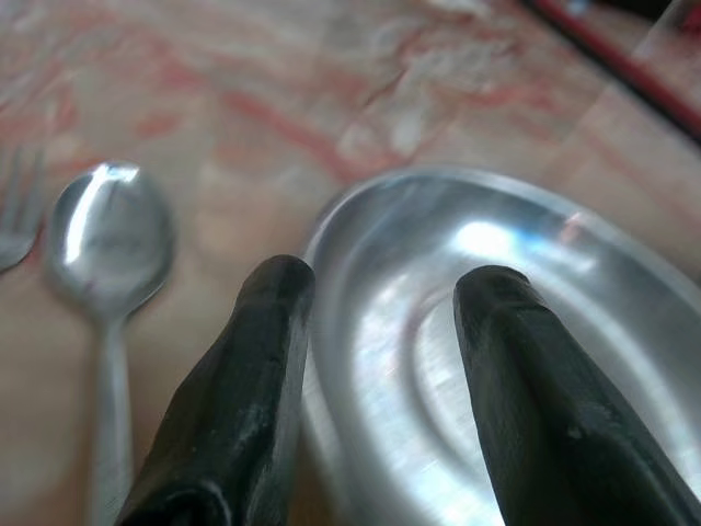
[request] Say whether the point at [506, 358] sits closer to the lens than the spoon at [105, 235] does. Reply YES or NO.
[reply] YES
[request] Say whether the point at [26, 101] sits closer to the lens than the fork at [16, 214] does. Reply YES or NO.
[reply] NO
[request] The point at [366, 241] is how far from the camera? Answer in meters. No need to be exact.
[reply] Around 0.19 m.
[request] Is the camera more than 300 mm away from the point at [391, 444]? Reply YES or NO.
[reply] NO
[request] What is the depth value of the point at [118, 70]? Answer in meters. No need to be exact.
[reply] About 0.24 m from the camera.
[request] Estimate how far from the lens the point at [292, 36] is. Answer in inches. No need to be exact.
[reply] 14 in from the camera.
